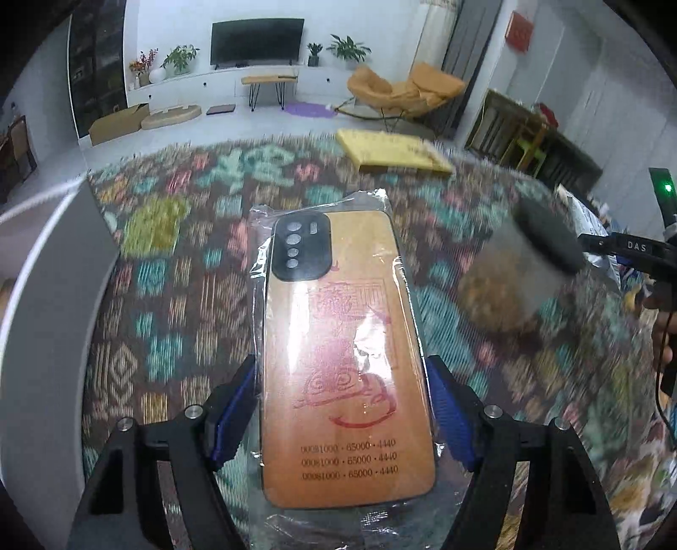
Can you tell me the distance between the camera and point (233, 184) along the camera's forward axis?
0.292 meters

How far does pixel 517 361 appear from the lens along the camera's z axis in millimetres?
214

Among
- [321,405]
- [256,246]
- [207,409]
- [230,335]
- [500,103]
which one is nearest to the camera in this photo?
[207,409]

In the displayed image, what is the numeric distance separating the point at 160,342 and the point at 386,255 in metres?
0.179

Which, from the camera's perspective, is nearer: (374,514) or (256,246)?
(374,514)

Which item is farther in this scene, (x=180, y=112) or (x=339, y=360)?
(x=180, y=112)

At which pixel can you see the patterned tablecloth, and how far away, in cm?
(177, 296), 19.2 cm

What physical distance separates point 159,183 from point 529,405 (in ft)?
1.688

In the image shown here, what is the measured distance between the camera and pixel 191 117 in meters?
1.676

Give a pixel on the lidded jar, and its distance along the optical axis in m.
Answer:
(524,271), 0.190 m

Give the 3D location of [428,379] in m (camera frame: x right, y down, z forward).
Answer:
(0.037, 0.038, 0.105)

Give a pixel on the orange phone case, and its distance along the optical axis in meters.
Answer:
[343, 351], 0.111 meters

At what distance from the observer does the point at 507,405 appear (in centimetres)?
18.5

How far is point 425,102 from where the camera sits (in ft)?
4.753

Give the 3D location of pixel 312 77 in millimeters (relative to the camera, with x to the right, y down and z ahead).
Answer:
(-290, -2063, 1881)

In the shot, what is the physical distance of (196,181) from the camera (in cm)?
28.5

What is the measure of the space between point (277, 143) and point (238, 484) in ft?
1.461

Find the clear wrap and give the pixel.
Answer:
[372, 516]

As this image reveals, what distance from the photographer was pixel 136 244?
21.2 cm

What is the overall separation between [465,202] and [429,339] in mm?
269

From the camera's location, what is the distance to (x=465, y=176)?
42.9 cm

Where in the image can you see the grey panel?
(47, 338)
